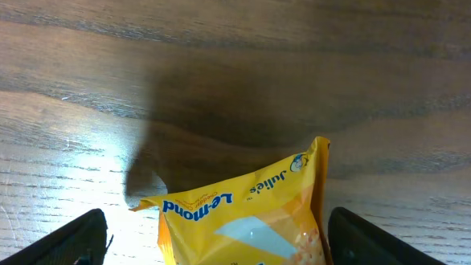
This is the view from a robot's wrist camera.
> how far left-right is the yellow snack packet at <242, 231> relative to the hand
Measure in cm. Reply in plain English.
Should be 0.9cm right.
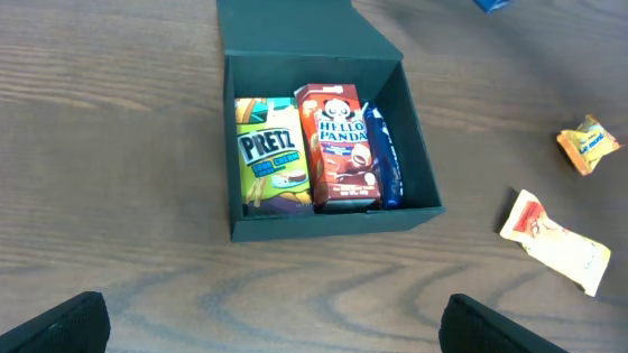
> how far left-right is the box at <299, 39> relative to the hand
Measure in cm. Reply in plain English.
Should be 3.2cm right.
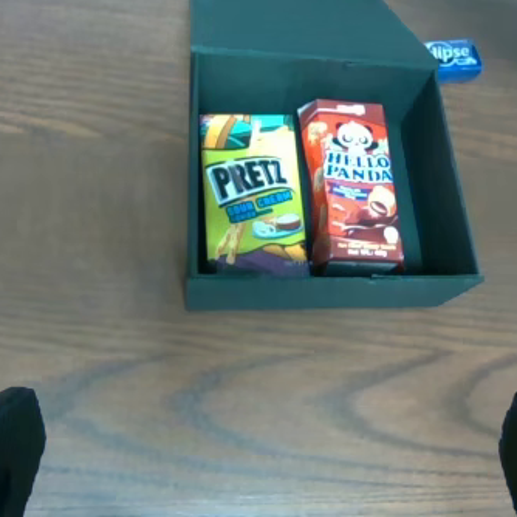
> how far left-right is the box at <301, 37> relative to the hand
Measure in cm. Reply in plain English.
Should be 2.7cm right.
